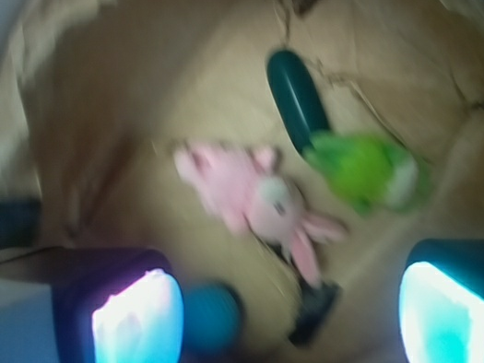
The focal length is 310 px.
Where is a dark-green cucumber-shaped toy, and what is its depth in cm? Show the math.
Pixel: (295, 101)
Opposite edges: (277, 50), (311, 134)
Apparent size = √((311 - 277)² + (134 - 50)²) = 91 px
Physical size ≈ 5.7 cm
Distance = focal length · physical size / apparent size = 310 · 5.7 / 91 = 19.4 cm
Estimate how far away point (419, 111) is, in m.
0.194
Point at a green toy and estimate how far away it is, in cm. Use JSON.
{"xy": [370, 170], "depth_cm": 16.7}
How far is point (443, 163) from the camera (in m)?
0.190
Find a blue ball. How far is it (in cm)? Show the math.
Pixel: (210, 315)
Opposite edges: (212, 283), (214, 353)
Apparent size = √((214 - 212)² + (353 - 283)²) = 70 px
Physical size ≈ 4.0 cm
Distance = focal length · physical size / apparent size = 310 · 4.0 / 70 = 17.7 cm
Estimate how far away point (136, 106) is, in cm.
19.7
